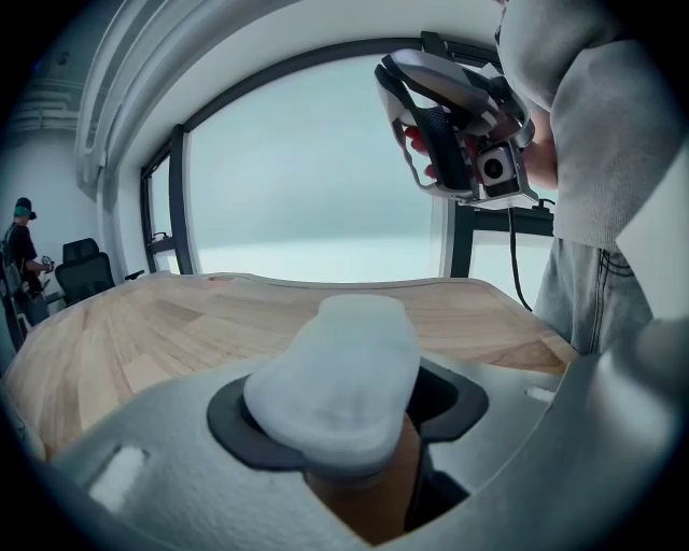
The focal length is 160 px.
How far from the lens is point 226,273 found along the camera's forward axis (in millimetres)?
451

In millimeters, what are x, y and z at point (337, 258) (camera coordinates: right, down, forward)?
(-49, -58, 740)

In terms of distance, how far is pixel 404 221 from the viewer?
637 mm

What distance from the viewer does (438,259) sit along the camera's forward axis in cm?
65.6

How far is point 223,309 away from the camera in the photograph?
0.236 metres

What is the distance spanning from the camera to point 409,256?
0.675 meters

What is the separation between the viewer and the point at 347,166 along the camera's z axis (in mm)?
613

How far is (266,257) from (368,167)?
66.8 centimetres

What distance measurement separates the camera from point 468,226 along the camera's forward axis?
1.682 ft

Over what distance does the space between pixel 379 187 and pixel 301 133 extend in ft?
1.470

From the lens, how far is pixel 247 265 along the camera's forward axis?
0.855 metres

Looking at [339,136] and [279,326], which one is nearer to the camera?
[279,326]

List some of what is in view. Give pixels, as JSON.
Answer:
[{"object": "cotton swab container", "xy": [339, 377]}, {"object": "rounded oval lid", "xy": [342, 355]}]

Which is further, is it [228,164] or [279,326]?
[228,164]

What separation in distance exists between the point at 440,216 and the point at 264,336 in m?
0.719

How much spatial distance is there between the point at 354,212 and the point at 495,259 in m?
0.675

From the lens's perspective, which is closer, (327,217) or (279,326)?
(279,326)

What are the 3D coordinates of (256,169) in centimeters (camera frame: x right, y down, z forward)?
(-46.7, -52.2, 68.5)
